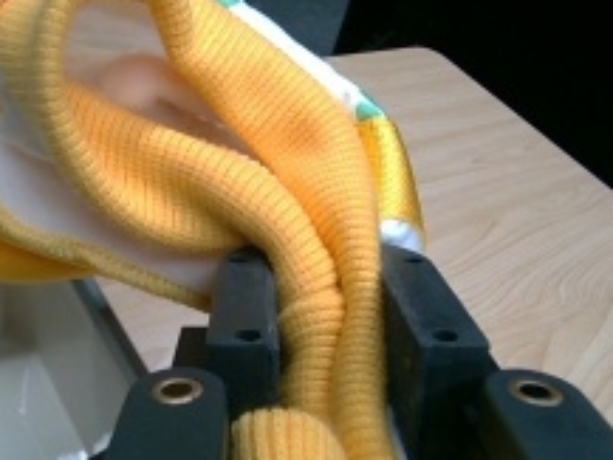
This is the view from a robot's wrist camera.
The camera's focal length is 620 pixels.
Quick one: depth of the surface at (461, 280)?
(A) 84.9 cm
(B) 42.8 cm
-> B
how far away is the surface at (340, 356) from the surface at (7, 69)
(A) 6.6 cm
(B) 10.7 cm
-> A
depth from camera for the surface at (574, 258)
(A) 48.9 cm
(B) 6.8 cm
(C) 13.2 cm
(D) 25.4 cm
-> A
